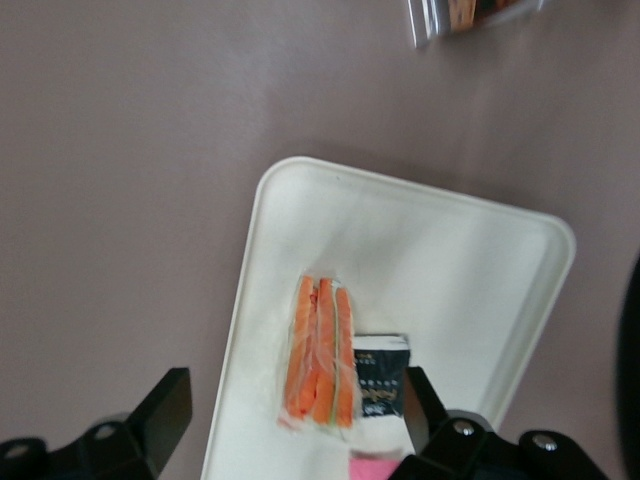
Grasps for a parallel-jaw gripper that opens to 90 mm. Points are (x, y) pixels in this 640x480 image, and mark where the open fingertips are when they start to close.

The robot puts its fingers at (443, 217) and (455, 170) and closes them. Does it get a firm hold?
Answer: Yes

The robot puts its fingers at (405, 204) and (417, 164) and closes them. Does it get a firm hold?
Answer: Yes

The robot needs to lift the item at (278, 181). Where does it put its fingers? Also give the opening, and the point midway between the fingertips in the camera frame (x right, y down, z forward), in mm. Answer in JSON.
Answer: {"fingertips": [[426, 216], [444, 165]], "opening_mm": 42, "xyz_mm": [88, -39, 305]}

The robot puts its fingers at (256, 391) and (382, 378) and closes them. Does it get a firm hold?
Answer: Yes

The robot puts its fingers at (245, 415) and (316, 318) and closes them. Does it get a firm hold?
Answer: No

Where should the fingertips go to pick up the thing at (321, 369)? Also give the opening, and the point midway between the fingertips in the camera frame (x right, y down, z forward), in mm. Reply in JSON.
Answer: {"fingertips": [[270, 357], [381, 406]], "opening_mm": 86, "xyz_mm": [2, 95, 258]}

